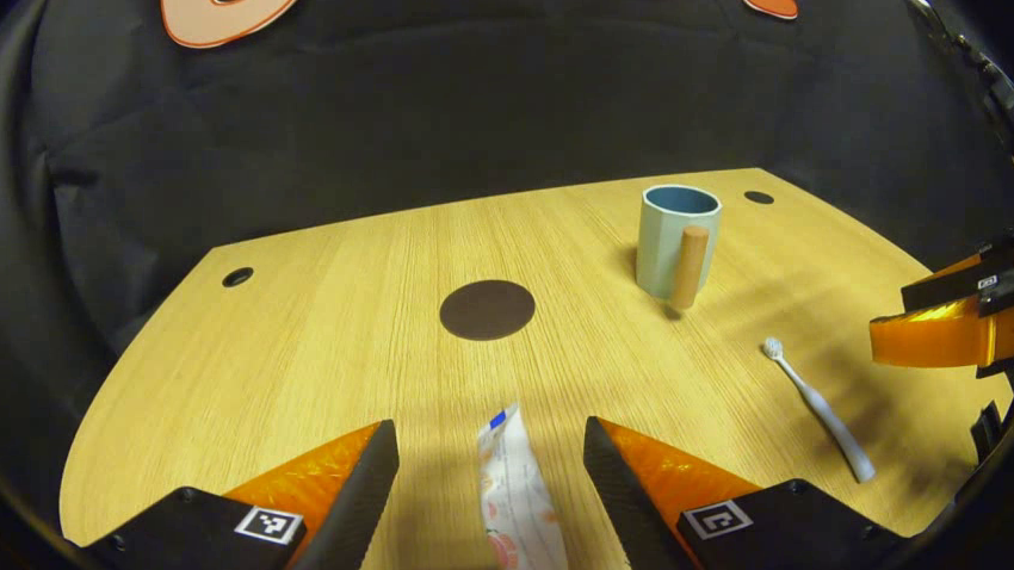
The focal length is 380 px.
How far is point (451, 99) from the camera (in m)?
0.453
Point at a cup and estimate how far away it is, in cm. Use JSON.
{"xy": [665, 235], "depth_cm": 28.4}
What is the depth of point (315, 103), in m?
0.423
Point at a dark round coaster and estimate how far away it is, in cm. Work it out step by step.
Location: (490, 307)
Endpoints: (441, 317), (534, 302)
Size in the image = sqrt((534 - 441)**2 + (317 - 302)**2) = 94 px
Actual size ~ 8.5 cm
Depth = focal length * actual size / size in the image = 380 * 8.5 / 94 = 34.4 cm
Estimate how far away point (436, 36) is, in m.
0.390
